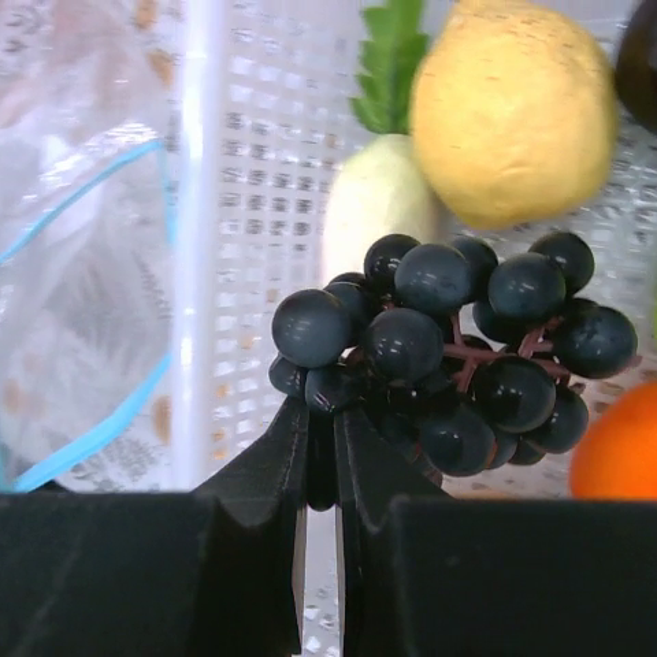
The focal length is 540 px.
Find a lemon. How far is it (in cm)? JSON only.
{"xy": [512, 96], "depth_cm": 17.1}
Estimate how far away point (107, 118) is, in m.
0.377
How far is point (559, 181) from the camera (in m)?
0.177
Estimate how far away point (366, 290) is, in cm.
13.8
